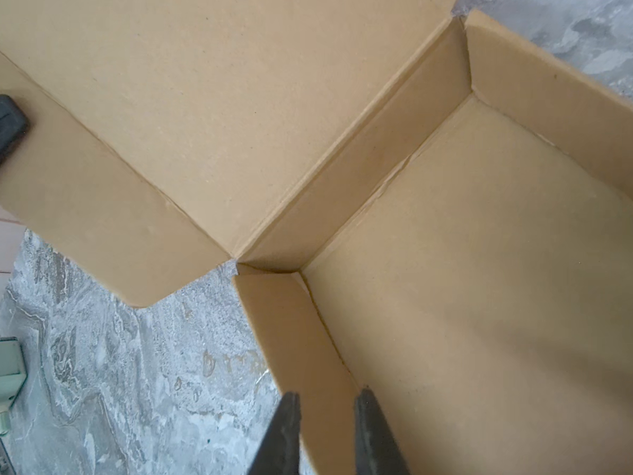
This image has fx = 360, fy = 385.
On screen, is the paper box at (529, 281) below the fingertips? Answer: no
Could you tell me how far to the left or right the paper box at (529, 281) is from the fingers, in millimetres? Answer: right 86
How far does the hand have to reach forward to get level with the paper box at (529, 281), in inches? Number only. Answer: 2.5
